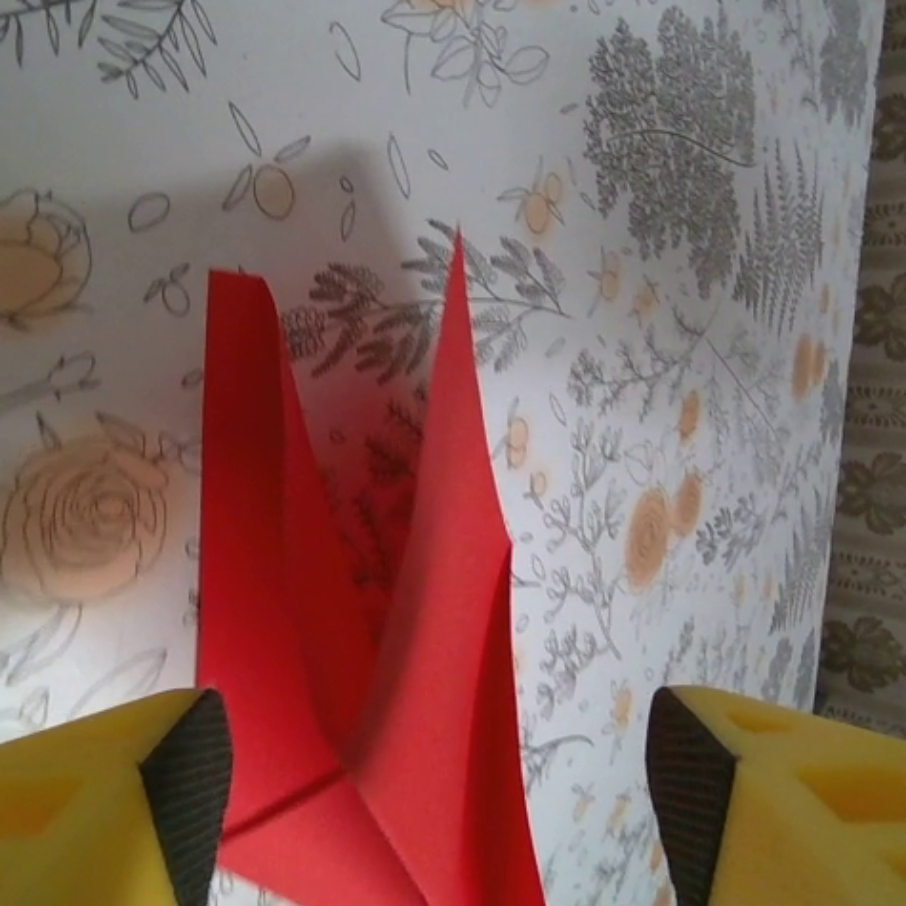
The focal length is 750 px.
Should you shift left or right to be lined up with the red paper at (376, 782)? left
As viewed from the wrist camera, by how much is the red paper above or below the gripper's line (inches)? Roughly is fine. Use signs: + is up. -3
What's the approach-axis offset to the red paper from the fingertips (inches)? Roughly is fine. 2
